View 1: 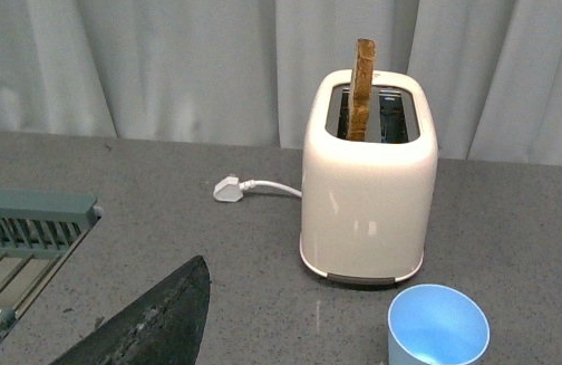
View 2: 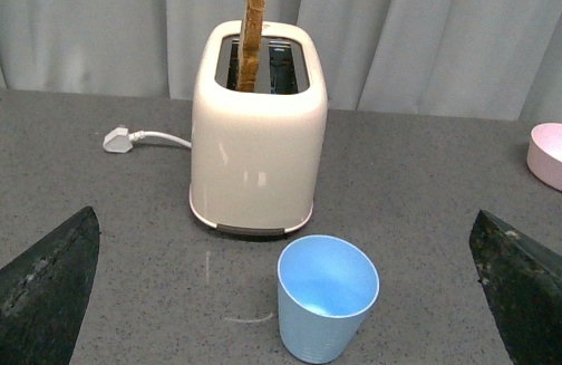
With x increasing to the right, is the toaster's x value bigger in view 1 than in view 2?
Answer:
yes
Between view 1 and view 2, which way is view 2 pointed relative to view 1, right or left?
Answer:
right
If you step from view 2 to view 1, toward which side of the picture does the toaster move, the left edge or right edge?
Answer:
right edge
